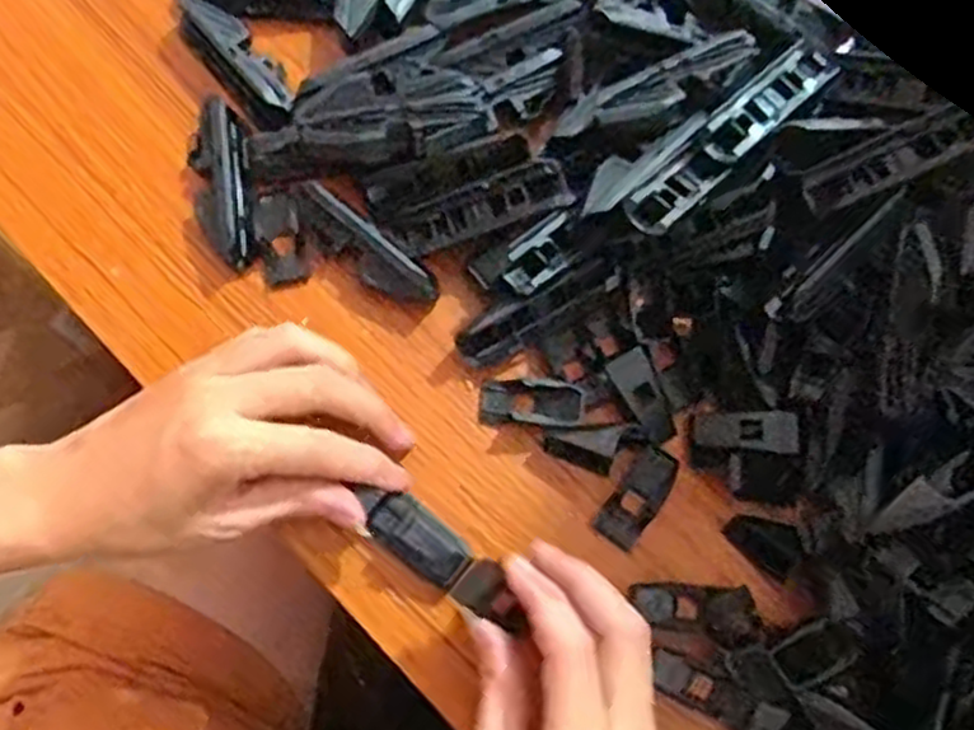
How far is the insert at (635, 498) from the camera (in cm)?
35.3
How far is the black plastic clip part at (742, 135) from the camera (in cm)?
34.2
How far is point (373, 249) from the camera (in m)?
0.361
